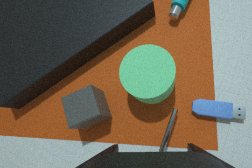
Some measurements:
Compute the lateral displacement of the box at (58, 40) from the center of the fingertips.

10.4 cm left or so.

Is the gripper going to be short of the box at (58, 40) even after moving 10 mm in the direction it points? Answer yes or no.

yes

